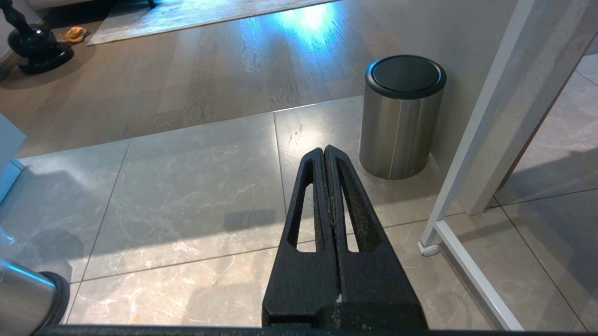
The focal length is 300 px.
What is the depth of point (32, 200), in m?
1.054
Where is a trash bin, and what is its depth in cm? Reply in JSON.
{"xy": [405, 77], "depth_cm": 77.4}
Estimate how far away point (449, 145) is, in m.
0.857
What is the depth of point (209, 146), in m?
1.132
